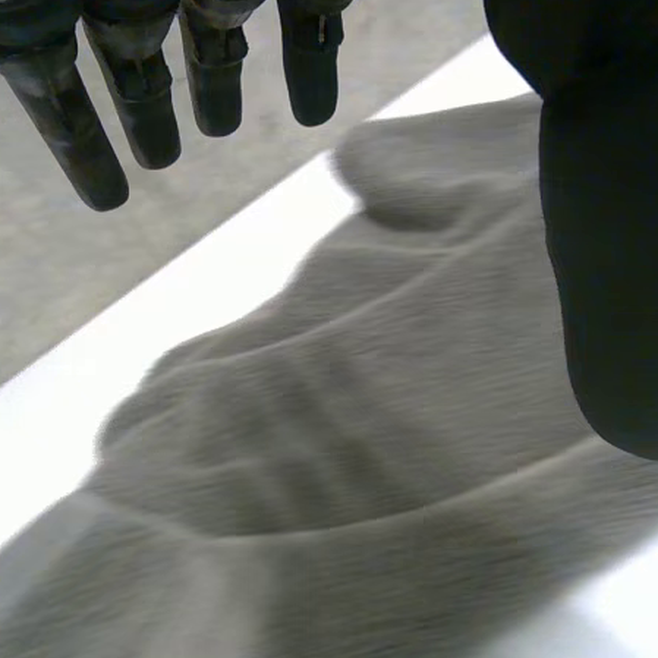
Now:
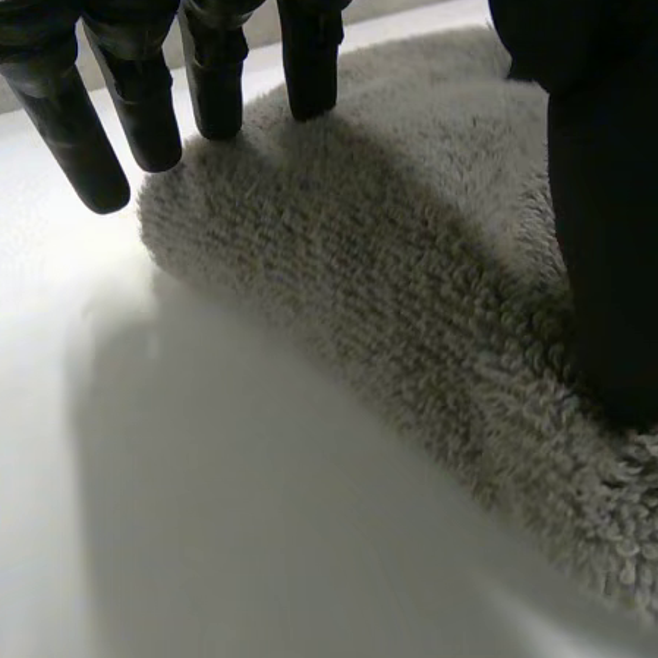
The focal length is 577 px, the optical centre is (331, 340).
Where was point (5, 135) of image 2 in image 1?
[27, 399]
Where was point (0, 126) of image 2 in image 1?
[18, 391]
